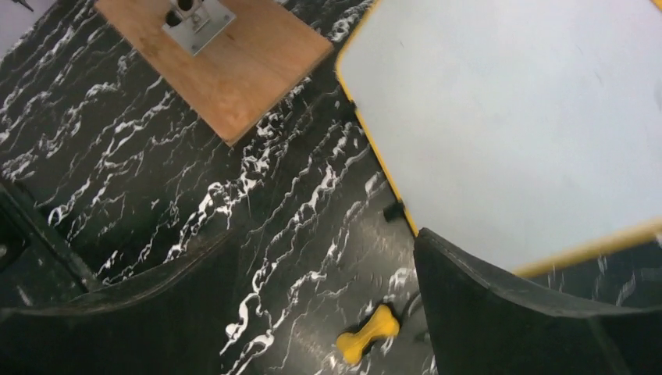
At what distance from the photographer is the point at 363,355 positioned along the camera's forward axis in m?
0.40

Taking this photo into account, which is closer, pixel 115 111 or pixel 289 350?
pixel 289 350

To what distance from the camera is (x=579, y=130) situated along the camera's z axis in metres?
0.27

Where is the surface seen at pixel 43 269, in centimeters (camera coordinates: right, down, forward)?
(-43.9, 11.9, 50.9)

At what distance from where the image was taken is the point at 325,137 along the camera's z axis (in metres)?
0.49

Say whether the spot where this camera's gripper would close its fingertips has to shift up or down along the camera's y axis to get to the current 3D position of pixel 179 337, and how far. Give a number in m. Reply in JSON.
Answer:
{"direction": "down", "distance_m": 0.019}

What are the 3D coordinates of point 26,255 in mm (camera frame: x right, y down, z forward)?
(-476, 101, 523)

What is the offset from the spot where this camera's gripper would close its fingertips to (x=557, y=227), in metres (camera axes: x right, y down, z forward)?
(0.194, 0.012, 0.135)

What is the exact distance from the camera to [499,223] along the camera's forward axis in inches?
12.85

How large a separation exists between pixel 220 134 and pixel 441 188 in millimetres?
328

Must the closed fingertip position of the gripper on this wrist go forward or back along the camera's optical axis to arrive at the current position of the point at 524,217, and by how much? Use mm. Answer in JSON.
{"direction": "forward", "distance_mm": 157}

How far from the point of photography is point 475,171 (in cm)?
33.9

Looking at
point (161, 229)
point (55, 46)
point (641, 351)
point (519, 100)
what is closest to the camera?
point (641, 351)

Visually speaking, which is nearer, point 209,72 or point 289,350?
point 289,350

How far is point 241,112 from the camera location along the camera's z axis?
1.682 feet

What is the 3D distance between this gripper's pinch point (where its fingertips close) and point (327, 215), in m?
0.31

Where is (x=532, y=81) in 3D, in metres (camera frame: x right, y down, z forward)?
(0.172, -0.094, 0.288)

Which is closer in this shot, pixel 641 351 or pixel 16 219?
pixel 641 351

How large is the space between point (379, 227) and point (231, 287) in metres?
0.32

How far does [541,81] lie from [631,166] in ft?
0.31

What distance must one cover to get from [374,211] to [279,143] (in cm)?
17.3

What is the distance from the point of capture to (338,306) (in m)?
0.42

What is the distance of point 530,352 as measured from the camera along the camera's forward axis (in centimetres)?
6.3

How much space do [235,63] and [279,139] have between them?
155mm

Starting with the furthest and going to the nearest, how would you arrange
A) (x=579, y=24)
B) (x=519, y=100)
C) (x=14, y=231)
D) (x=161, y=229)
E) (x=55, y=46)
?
(x=55, y=46) → (x=14, y=231) → (x=161, y=229) → (x=519, y=100) → (x=579, y=24)

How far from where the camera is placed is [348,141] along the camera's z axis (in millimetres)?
481

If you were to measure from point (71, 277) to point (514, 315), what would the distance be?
61.2 centimetres
